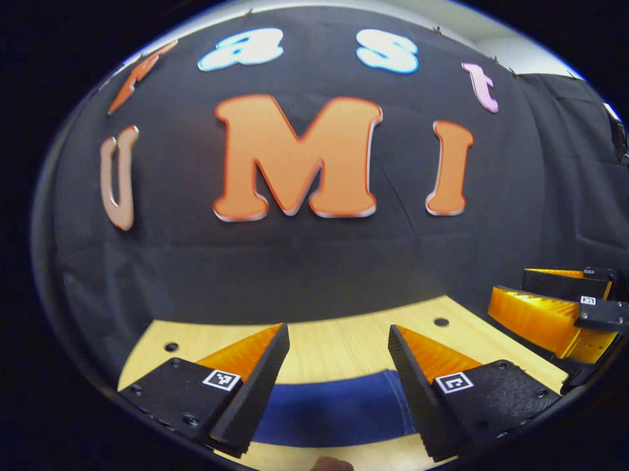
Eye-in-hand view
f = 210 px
* **pixel of the light wood-grain counter:** (342, 340)
* **depth reading for pixel (336, 206):** 47.8 cm
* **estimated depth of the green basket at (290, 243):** green basket not visible
